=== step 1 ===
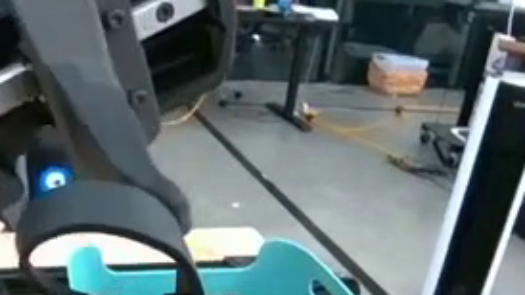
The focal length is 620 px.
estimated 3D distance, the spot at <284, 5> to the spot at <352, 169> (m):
1.08
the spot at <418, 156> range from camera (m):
4.23
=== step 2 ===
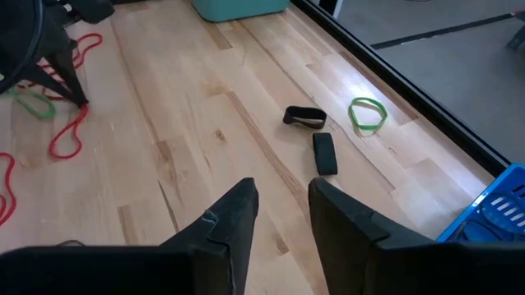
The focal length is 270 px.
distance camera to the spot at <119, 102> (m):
0.34
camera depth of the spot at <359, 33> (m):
2.19
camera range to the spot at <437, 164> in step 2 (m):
0.33
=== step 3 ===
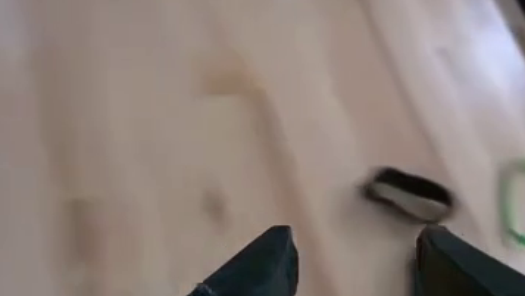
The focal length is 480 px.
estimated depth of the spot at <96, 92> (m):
0.28
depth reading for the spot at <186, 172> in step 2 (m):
0.29
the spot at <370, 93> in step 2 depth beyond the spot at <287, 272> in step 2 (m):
0.16
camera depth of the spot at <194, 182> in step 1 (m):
3.26
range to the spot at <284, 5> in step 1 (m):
4.00
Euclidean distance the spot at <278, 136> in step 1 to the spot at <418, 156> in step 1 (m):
0.89
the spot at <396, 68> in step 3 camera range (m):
0.32
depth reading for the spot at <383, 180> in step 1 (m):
3.73
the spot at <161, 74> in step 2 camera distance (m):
0.38
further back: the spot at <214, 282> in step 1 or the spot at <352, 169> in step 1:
spot at <352, 169> in step 1
